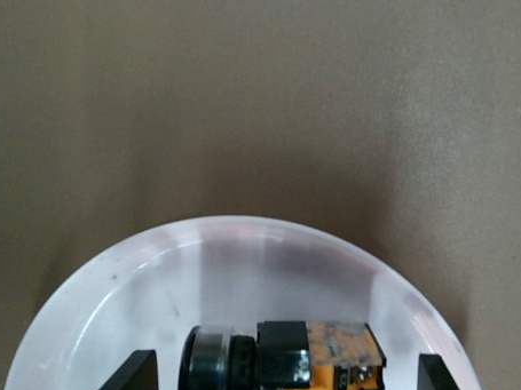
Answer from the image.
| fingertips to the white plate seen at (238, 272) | 1.6 inches |
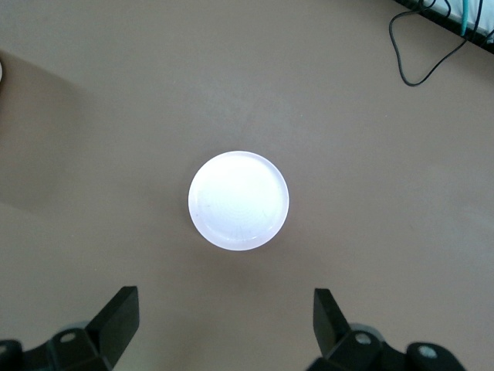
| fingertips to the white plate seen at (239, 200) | 15.8 inches |
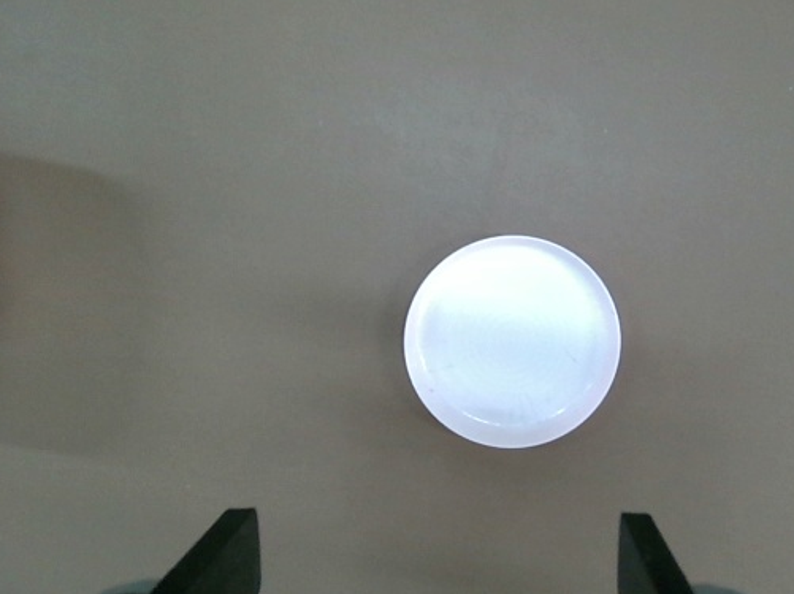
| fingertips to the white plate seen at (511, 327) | 14.8 inches |
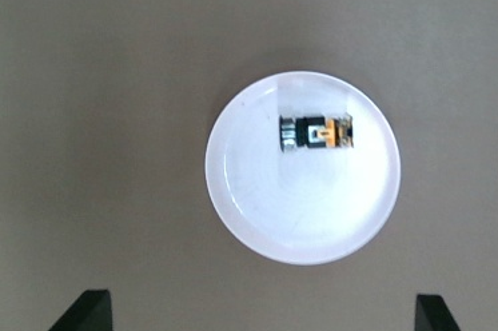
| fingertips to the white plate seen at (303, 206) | 13.6 inches |
